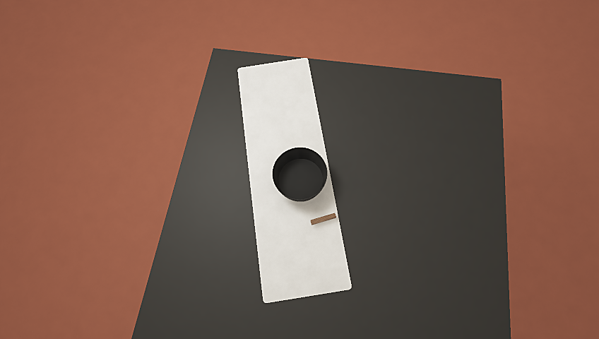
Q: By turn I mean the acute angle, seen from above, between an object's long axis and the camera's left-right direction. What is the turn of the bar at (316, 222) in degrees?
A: 16°
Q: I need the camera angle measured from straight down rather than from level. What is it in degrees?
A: 18°
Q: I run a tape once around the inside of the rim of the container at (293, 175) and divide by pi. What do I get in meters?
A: 0.13 m
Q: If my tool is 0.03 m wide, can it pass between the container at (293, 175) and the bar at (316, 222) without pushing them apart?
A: yes
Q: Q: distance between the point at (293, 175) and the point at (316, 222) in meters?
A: 0.14 m
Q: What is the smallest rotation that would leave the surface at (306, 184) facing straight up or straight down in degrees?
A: 0°
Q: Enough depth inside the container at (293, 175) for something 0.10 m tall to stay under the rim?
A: no
